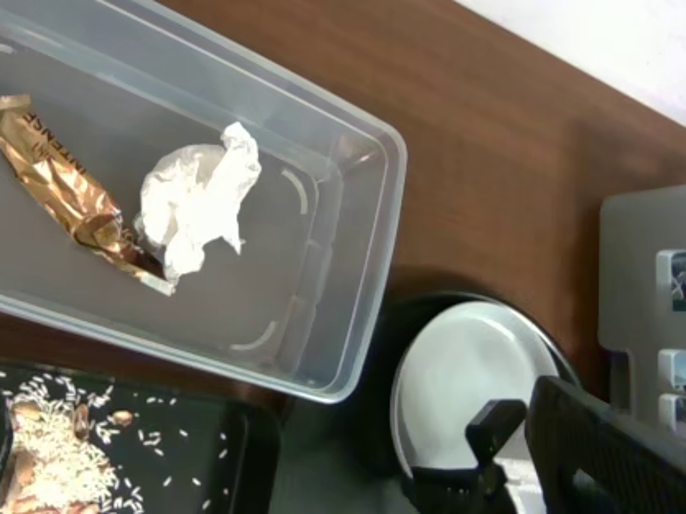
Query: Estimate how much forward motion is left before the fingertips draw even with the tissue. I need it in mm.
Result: Looks like 265mm.
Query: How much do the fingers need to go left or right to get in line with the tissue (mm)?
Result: 49mm to the left.
